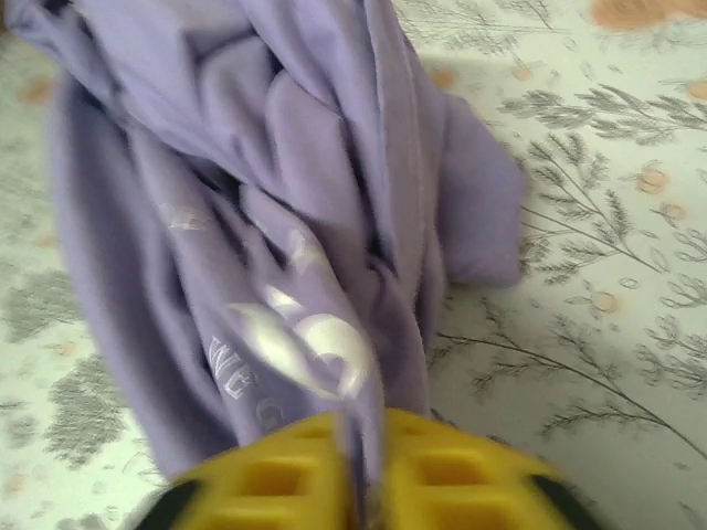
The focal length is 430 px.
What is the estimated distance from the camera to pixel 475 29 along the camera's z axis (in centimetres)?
28.1

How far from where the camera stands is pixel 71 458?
0.220 m

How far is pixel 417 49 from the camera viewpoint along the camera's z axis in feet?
0.946

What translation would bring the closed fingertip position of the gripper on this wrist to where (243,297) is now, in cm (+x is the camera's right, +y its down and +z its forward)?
(-3.0, -2.7, 1.6)

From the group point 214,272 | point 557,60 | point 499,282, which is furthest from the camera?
point 557,60

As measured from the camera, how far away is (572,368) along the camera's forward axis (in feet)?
0.573

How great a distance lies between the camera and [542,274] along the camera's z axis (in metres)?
0.196

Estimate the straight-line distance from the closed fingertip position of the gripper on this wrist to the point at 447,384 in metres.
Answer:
0.101

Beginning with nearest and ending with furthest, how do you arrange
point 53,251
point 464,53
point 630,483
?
point 630,483
point 464,53
point 53,251

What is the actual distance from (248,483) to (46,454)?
22.4cm

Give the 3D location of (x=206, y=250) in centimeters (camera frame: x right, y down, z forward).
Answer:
(-4.1, -0.4, 11.7)

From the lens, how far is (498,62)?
0.262m

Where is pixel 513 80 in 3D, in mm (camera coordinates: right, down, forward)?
(92, -109, 253)

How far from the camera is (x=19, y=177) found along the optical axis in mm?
353

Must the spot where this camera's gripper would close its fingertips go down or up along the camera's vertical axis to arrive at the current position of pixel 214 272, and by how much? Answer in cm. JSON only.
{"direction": "up", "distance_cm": 3.4}

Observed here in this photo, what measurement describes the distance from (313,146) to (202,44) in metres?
0.053

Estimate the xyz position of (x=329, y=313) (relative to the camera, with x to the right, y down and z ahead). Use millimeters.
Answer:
(-6, 11, 96)

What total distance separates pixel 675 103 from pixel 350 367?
232 mm

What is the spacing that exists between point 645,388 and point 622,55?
18.5 cm

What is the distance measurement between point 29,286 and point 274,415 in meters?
0.273

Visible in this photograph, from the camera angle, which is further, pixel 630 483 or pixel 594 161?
pixel 594 161

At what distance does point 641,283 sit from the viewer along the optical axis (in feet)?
0.597

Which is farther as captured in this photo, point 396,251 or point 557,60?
point 557,60

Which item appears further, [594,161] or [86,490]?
[594,161]

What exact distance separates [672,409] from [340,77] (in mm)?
168

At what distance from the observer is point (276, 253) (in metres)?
0.118

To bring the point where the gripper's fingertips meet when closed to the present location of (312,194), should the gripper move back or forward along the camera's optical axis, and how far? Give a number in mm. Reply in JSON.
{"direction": "forward", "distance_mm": 31}
